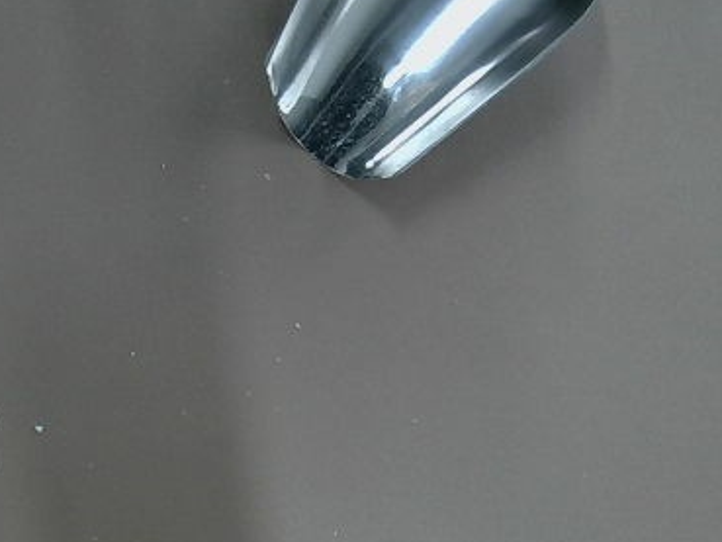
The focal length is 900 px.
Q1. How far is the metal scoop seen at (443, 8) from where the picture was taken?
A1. 35.3 centimeters from the camera.

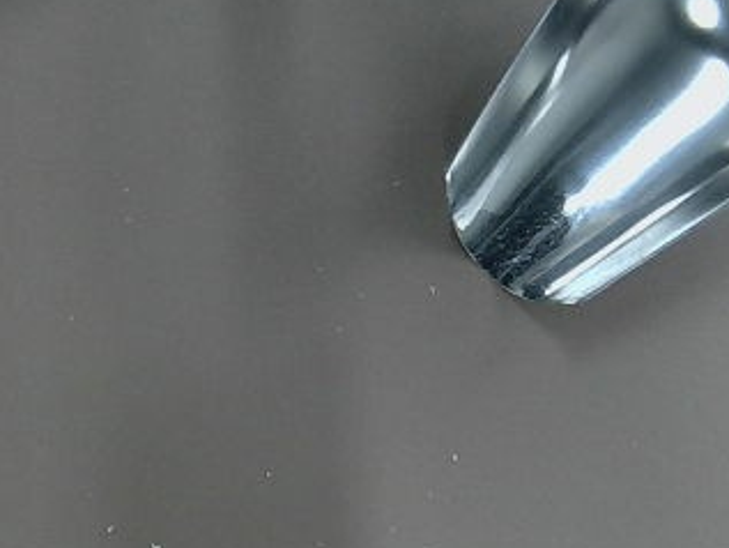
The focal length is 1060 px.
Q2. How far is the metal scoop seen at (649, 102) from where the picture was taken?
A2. 37.7 centimeters from the camera.

